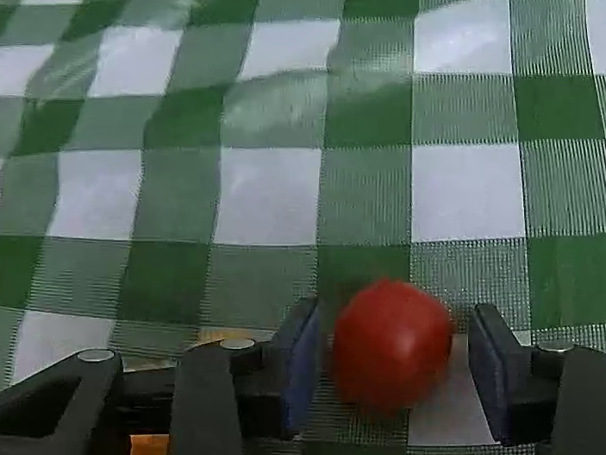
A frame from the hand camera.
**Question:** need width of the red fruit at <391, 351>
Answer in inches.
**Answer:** 1.1in

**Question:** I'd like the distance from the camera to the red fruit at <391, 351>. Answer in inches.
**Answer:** 6.0in

